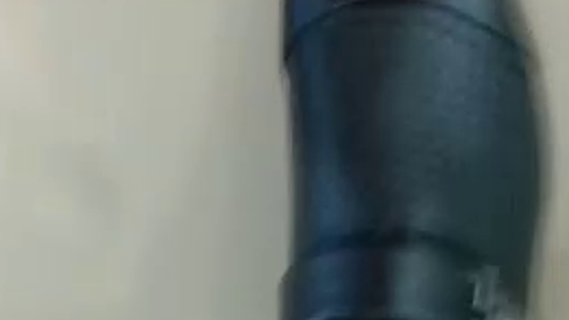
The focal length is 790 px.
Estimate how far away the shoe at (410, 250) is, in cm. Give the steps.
Real size ≈ 7.5 cm
Edge pixels: (293, 250), (533, 252)
Size in pixels = √((533 − 293)² + (252 − 250)²) = 240 px
Distance = focal length × real size ÷ size in pixels = 790 × 7.5 ÷ 240 = 24.7 cm
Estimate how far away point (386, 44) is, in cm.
23.5
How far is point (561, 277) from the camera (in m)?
0.288
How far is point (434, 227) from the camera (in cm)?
22.5
